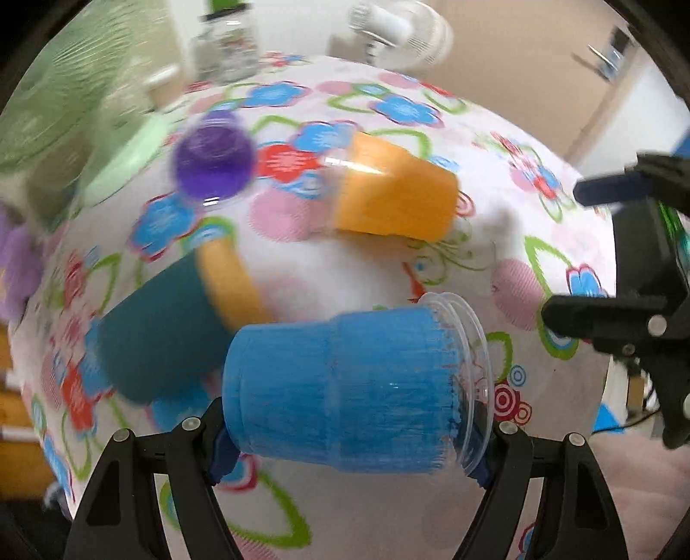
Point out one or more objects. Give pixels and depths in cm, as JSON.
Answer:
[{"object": "blue cup", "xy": [345, 388], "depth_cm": 6.9}]

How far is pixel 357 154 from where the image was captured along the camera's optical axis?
0.13 m

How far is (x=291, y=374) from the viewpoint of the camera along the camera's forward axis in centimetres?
7.3

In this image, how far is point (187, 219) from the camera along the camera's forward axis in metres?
0.19

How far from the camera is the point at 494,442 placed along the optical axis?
0.07 meters

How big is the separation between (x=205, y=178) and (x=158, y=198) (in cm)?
6.8

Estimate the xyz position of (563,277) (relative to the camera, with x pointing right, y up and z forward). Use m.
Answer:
(0.200, 0.021, 0.184)

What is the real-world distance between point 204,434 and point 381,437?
55 mm

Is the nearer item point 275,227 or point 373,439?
point 373,439

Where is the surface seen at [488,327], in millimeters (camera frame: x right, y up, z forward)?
(100, -19, 167)

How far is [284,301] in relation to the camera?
169mm

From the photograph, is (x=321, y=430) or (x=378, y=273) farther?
(x=378, y=273)

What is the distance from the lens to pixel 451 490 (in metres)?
0.13

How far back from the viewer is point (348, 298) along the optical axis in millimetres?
171

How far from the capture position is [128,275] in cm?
17.2

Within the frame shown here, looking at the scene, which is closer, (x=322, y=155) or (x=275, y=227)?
(x=275, y=227)

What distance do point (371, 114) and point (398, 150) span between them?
0.509 feet

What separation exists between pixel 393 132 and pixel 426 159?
0.163 feet
